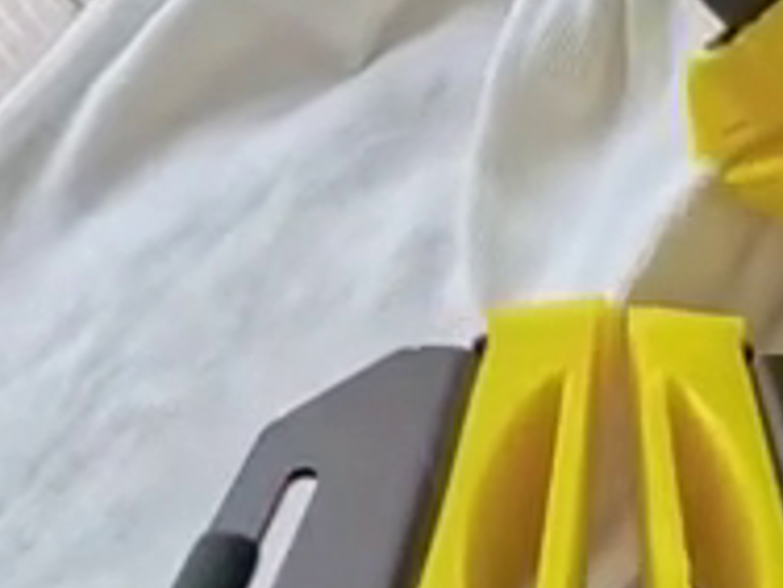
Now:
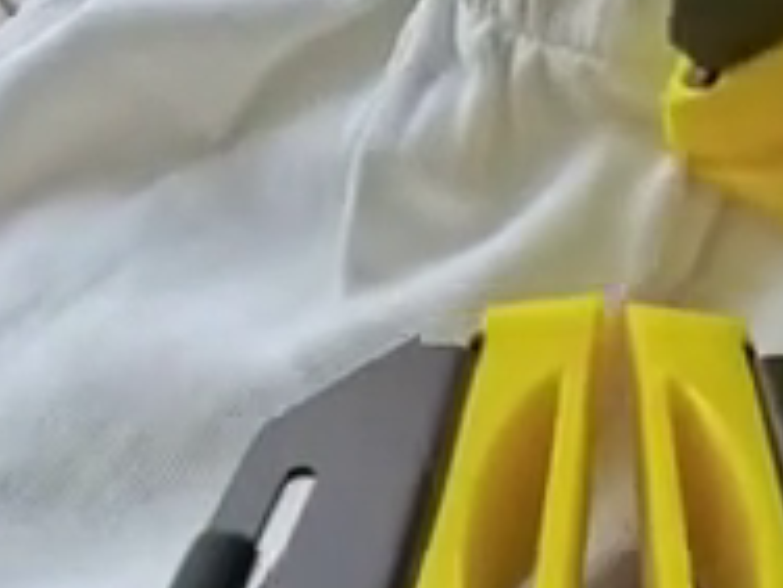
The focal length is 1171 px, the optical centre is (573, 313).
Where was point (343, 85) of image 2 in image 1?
out of view
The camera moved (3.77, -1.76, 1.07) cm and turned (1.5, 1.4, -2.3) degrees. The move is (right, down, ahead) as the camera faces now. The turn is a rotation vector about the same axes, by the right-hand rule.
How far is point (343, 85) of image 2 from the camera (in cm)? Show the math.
Same point in image 1: out of view, so can't triangulate
Depth: about 32.5 cm
